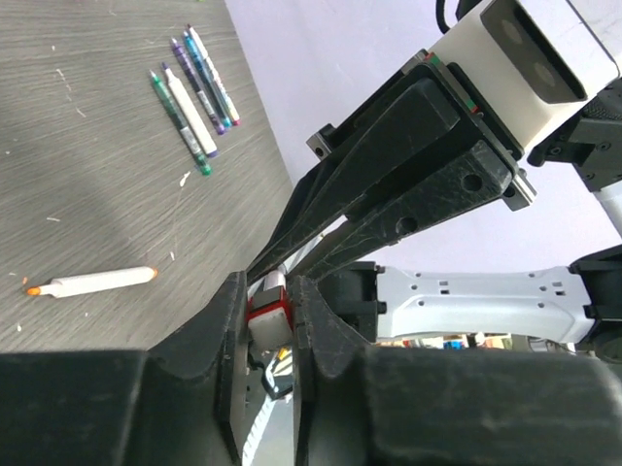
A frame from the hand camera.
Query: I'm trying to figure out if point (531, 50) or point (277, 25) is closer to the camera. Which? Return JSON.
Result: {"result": "point (531, 50)"}
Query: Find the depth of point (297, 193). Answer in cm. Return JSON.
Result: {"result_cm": 23.8}
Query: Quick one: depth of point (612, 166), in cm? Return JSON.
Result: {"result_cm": 24.9}
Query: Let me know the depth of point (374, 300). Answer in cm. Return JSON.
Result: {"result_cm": 43.3}
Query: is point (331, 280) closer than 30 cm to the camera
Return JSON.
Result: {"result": false}
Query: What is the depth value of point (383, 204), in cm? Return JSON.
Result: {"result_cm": 19.1}
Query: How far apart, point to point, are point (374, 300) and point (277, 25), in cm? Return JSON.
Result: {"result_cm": 45.0}
